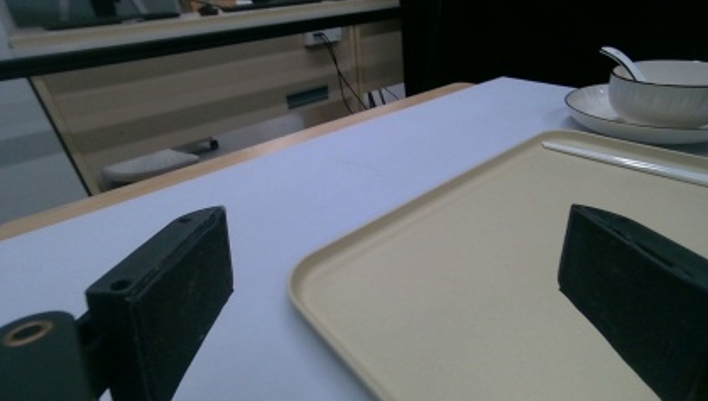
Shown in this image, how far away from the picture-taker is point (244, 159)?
19.76 inches

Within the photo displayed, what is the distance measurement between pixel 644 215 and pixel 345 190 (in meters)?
0.252

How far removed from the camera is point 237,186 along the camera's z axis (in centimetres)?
39.4

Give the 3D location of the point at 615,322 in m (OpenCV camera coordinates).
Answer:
(0.057, 0.026, 0.079)

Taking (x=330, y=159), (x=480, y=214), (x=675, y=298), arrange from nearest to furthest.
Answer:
(x=675, y=298)
(x=480, y=214)
(x=330, y=159)

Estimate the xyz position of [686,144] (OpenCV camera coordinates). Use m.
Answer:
(0.354, -0.059, 0.386)

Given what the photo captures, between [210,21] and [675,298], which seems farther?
[210,21]

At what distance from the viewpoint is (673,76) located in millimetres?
413

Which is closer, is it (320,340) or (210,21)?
(320,340)

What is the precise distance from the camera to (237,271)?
0.273 m

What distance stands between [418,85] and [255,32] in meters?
0.725

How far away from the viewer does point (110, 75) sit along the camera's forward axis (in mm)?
1134

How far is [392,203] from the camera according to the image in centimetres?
33.6

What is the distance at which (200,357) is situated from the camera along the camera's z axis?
20.9 centimetres

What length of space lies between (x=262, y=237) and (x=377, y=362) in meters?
0.153

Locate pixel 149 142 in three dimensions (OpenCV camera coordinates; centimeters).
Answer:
(-71.0, -20.0, 127.0)

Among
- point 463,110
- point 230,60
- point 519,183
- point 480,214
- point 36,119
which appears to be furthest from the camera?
point 230,60

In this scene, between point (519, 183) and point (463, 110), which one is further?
point (463, 110)

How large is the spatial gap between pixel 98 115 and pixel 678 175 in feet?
4.584

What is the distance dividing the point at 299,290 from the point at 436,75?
1339 millimetres

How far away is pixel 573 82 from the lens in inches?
36.26

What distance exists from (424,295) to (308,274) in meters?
0.081

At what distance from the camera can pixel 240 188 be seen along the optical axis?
388 millimetres
